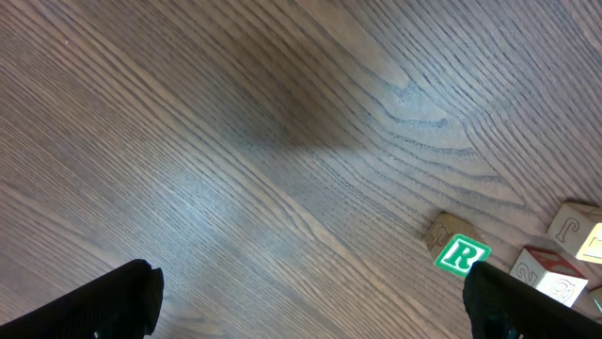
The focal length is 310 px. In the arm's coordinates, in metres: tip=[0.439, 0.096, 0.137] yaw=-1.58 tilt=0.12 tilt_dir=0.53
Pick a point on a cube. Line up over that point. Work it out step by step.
Cube: at (542, 268)
Spot straight below the gripper: (313, 149)
Offset right in the picture ≈ 0.171 m
Offset up in the picture ≈ -0.077 m
Picture right, in the arm's axes = (cos(yaw), sin(yaw)) = (cos(-1.58), sin(-1.58)) = (-0.009, -1.000)
Picture up, in the arm's axes = (-sin(yaw), cos(yaw)) = (1.000, -0.009)
Move = offset right × picture right + offset up × picture up = 0.171 × (-0.009, -1.000) + (-0.077) × (1.000, -0.009) = (-0.079, -0.170) m
Target = tip + move = (0.439, 0.096) + (-0.079, -0.170) = (0.360, -0.074) m
Length of the move = √((-0.079)² + (-0.170)²) = 0.187 m
Already lined up (within 0.02 m)? 0.187 ≥ 0.02, so no
